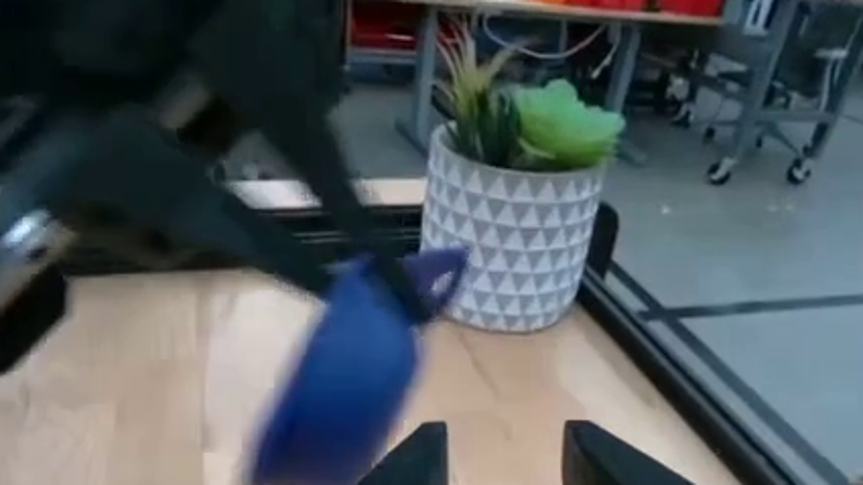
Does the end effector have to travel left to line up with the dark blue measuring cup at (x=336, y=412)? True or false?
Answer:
true
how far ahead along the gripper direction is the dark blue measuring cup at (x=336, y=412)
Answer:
approximately 0.021 m
